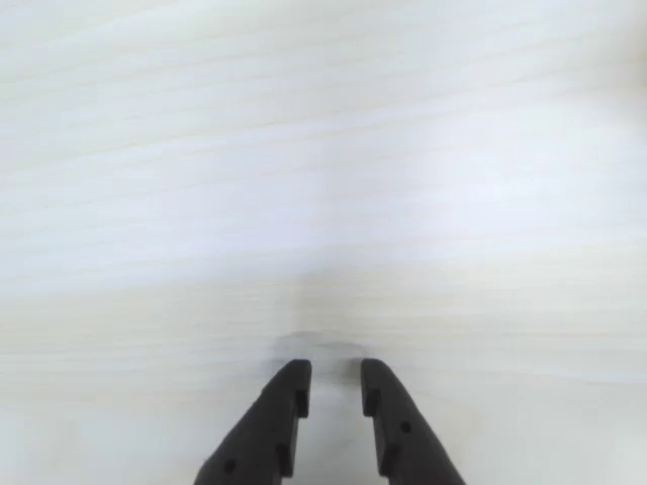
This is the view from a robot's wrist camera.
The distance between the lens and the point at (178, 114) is 14.3cm.
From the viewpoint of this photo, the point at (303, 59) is 13.4cm away.
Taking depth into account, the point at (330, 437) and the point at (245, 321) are 5.5cm apart.
